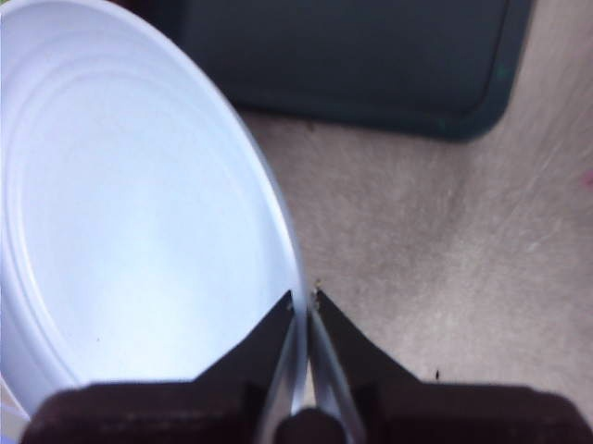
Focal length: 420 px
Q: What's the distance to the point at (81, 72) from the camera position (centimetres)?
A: 16.1 cm
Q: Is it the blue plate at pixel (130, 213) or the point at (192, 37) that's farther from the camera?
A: the point at (192, 37)
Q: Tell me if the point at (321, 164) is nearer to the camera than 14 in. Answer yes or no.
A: yes
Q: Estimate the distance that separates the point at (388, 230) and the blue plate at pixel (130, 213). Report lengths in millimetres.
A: 146 mm
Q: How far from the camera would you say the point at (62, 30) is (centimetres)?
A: 15.2 cm
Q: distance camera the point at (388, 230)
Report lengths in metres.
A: 0.253 m
